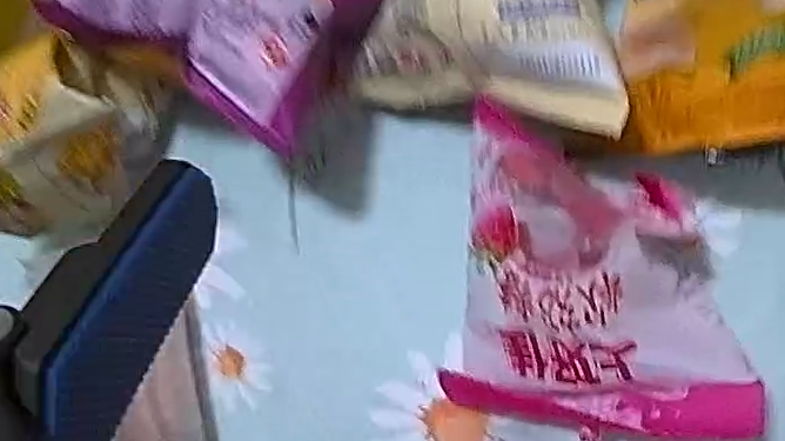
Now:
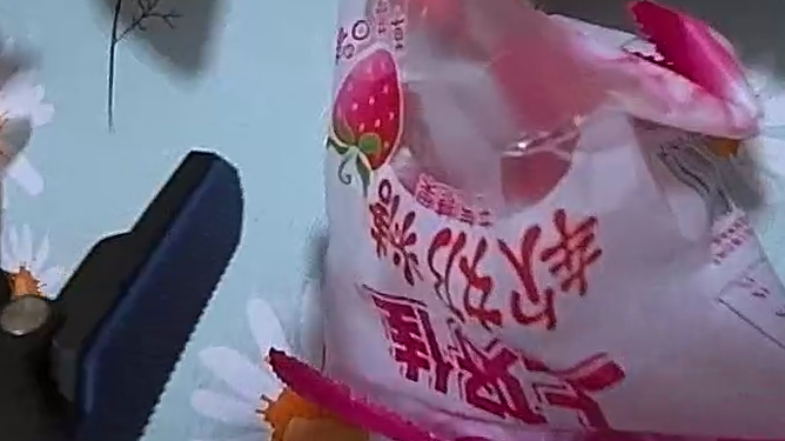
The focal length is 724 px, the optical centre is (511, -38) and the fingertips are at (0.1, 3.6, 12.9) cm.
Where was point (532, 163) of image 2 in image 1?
[591, 253]
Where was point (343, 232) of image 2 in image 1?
[480, 301]
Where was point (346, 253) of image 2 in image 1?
[481, 312]
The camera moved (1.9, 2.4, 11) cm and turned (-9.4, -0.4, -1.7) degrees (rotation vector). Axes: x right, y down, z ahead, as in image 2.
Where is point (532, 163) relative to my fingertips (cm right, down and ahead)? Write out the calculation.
Match in image 1: (591, 253)
Lens distortion: too large to triangulate
Estimated depth ≈ 9.3 cm
Right of the camera = (x − centre x) × depth ÷ focal length = (532 − 511) × 9.3 ÷ 724 = 0.3 cm
Down from the camera = (y − centre y) × depth ÷ focal length = (163 − (-38)) × 9.3 ÷ 724 = 2.6 cm
From the fingertips = (right, down, depth) − fingertips = (0.3, 2.6, 9.3) − (0.1, 3.6, 12.9) = (0.2, -1.0, -3.6) cm
Is that point where the fingertips would close? no
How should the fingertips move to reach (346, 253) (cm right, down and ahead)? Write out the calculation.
Match in image 1: (481, 312)
Lens distortion: too large to triangulate
Estimated depth ≈ 11.2 cm
Right of the camera ≈ -2.8 cm
Down from the camera ≈ 4.9 cm
From the fingertips = (right, down, depth) − fingertips = (-2.8, 4.9, 11.2) − (0.1, 3.6, 12.9) = (-2.9, 1.3, -1.7) cm
Is that point where the fingertips would close? maybe
